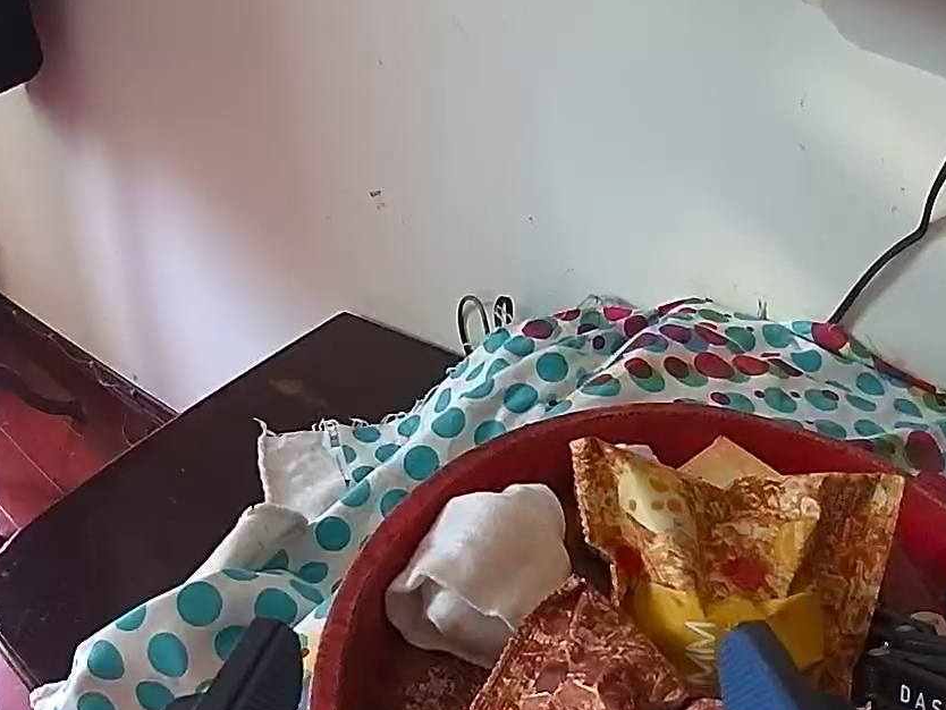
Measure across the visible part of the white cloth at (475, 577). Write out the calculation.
Actual size ≈ 8.1 cm
Edges: (418, 645), (550, 489)
Apparent size = √((550 − 418)² + (645 − 489)²) = 204 px
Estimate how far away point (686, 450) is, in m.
0.34
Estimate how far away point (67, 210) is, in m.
1.02
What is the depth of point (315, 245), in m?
0.74
